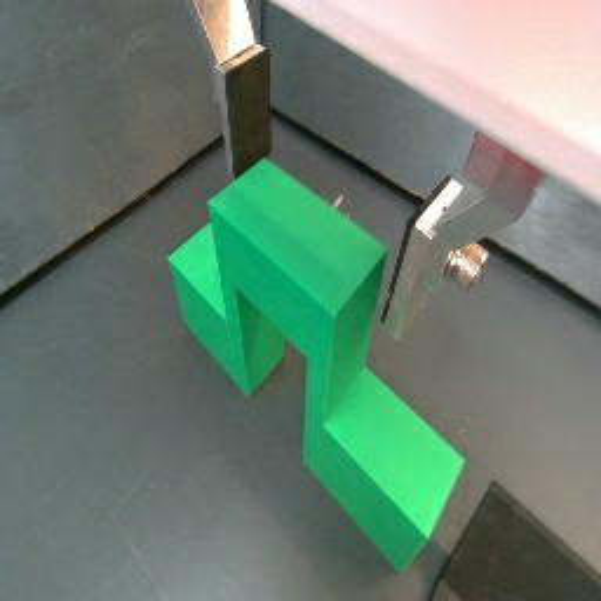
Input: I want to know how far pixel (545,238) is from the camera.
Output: approximately 24.9 cm
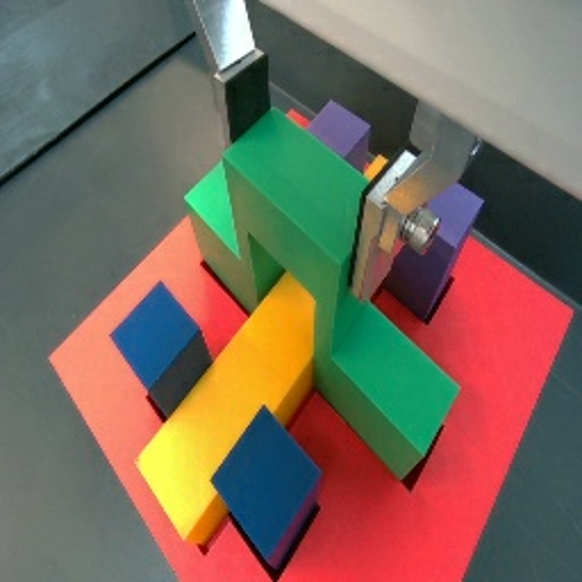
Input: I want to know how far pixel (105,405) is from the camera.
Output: approximately 20.3 cm
